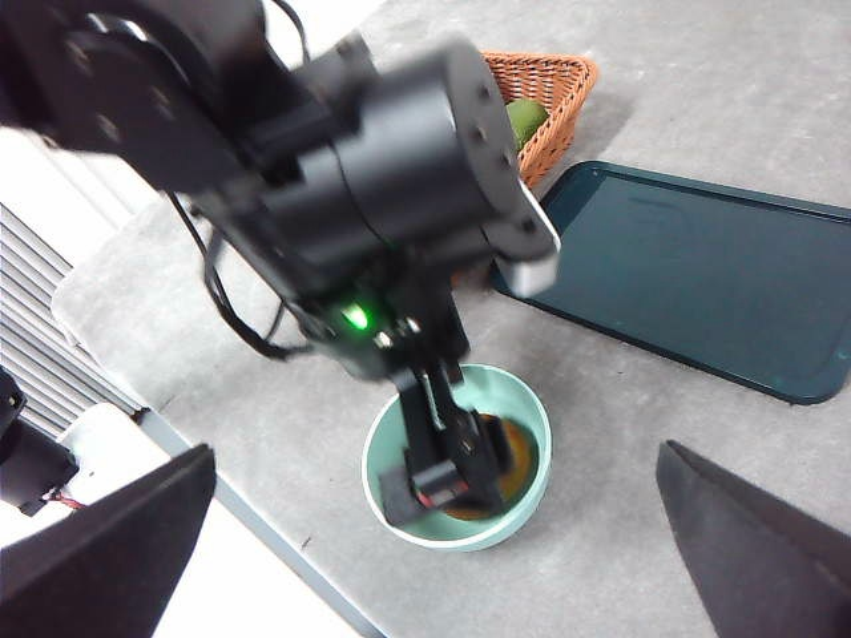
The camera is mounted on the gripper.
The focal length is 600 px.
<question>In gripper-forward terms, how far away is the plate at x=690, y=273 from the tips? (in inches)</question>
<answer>The plate at x=690, y=273 is 12.7 inches ahead.</answer>
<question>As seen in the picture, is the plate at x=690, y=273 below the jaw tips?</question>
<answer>No.</answer>
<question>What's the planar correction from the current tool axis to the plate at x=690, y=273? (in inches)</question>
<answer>It's 7.4 inches right and 2.3 inches down.</answer>
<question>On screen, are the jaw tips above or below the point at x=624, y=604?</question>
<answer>In the image, the jaw tips are above the point at x=624, y=604.</answer>
